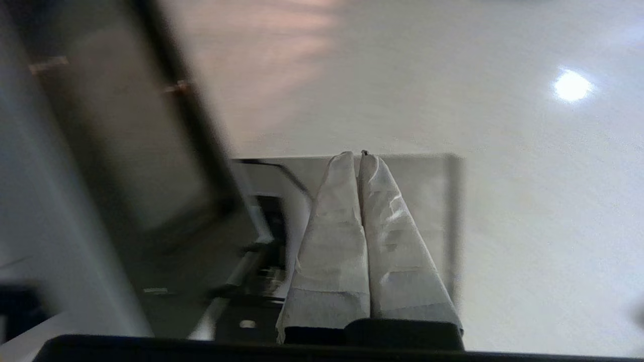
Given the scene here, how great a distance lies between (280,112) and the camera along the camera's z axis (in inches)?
16.35

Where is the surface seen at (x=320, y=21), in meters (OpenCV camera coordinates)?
(-0.004, -0.202, 0.401)

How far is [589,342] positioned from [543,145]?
29.1 centimetres

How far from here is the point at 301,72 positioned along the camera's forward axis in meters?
0.409

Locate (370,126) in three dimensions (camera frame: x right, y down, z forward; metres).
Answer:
(0.060, -0.073, 0.416)

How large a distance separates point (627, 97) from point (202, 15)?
0.557 metres

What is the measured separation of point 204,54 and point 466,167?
367 millimetres

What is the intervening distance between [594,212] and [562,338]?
185 millimetres

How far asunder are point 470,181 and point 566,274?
0.196 metres

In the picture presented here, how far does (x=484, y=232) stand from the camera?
435mm

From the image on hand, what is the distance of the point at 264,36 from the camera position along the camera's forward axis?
40.4cm

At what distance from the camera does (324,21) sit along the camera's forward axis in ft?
1.317

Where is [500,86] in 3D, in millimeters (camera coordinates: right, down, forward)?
(227, -124, 410)

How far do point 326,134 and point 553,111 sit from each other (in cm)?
29.6

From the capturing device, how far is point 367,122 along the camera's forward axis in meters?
0.416

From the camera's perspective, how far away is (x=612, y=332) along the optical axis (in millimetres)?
452

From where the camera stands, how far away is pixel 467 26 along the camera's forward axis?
1.315 feet

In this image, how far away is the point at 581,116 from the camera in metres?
0.418
